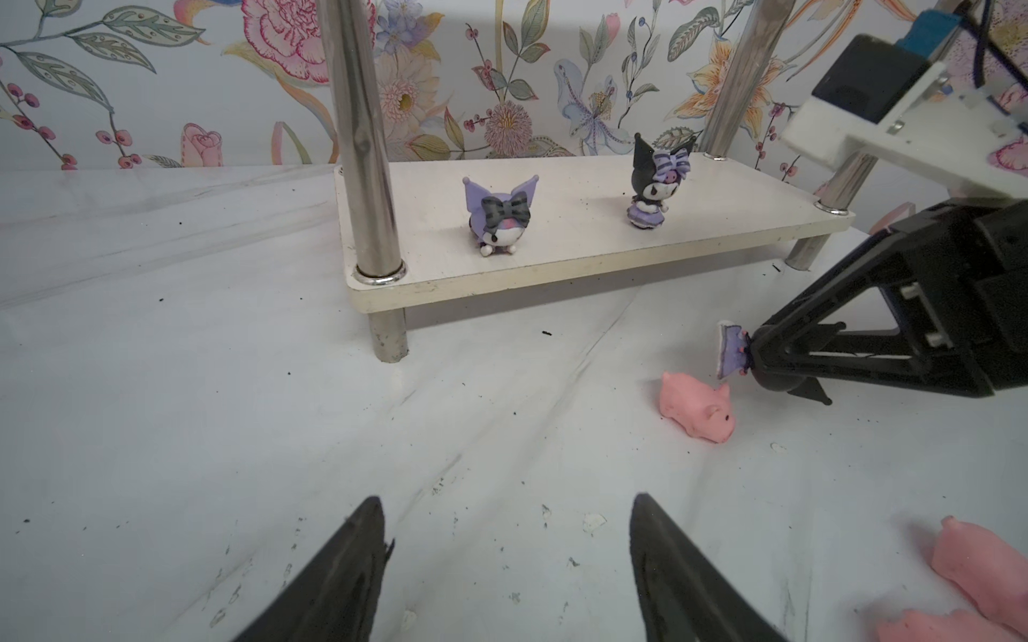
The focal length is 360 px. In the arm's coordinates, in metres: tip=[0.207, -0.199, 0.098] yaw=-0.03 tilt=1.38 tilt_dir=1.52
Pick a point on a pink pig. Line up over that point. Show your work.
Pink pig: at (694, 404)
Spot straight below the gripper: (481, 628)
Gap right in the image ≈ 0.124 m
Gap up in the image ≈ 0.099 m
Image right, in the arm's axes = (cos(yaw), sin(yaw)) = (cos(-0.03), sin(-0.03)) = (1.000, -0.030)
Image up, in the arm's axes = (-sin(yaw), cos(yaw)) = (0.030, 1.000)
Move = gap right · image right + gap up · image up = 0.124 · (1.000, -0.030) + 0.099 · (0.030, 1.000) = (0.127, 0.095) m
New position = tip + move = (0.207, -0.199) + (0.127, 0.095) = (0.334, -0.104) m
Length of the move = √(0.127² + 0.095²) = 0.159 m
Lined up before moving (within 0.02 m)? 0.159 ≥ 0.02, so no
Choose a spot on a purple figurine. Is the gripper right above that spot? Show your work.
Purple figurine: at (501, 215)
Spot straight below the gripper: (481, 628)
Gap right in the image ≈ -0.004 m
Gap up in the image ≈ 0.159 m
Image right, in the arm's axes = (cos(yaw), sin(yaw)) = (cos(-0.03), sin(-0.03)) = (1.000, -0.030)
Image up, in the arm's axes = (-sin(yaw), cos(yaw)) = (0.030, 1.000)
Move = gap right · image right + gap up · image up = -0.004 · (1.000, -0.030) + 0.159 · (0.030, 1.000) = (0.001, 0.159) m
New position = tip + move = (0.207, -0.199) + (0.001, 0.159) = (0.208, -0.040) m
Length of the move = √(0.001² + 0.159²) = 0.159 m
Lined up (within 0.02 m)? 0.159 ≥ 0.02, so no
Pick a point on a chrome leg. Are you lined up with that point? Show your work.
Chrome leg: at (387, 322)
Spot straight below the gripper: (481, 628)
Gap right in the image ≈ -0.070 m
Gap up in the image ≈ 0.136 m
Image right, in the arm's axes = (cos(yaw), sin(yaw)) = (cos(-0.03), sin(-0.03)) = (1.000, -0.030)
Image up, in the arm's axes = (-sin(yaw), cos(yaw)) = (0.030, 1.000)
Move = gap right · image right + gap up · image up = -0.070 · (1.000, -0.030) + 0.136 · (0.030, 1.000) = (-0.066, 0.138) m
New position = tip + move = (0.207, -0.199) + (-0.066, 0.138) = (0.141, -0.061) m
Length of the move = √((-0.066)² + 0.138²) = 0.153 m
Lined up (within 0.02 m)? 0.153 ≥ 0.02, so no
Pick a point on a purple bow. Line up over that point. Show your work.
Purple bow: at (669, 163)
Spot straight below the gripper: (481, 628)
Gap right in the image ≈ 0.115 m
Gap up in the image ≈ 0.223 m
Image right, in the arm's axes = (cos(yaw), sin(yaw)) = (cos(-0.03), sin(-0.03)) = (1.000, -0.030)
Image up, in the arm's axes = (-sin(yaw), cos(yaw)) = (0.030, 1.000)
Move = gap right · image right + gap up · image up = 0.115 · (1.000, -0.030) + 0.223 · (0.030, 1.000) = (0.122, 0.220) m
New position = tip + move = (0.207, -0.199) + (0.122, 0.220) = (0.329, 0.021) m
Length of the move = √(0.122² + 0.220²) = 0.252 m
Lined up before moving (within 0.02 m)? 0.252 ≥ 0.02, so no
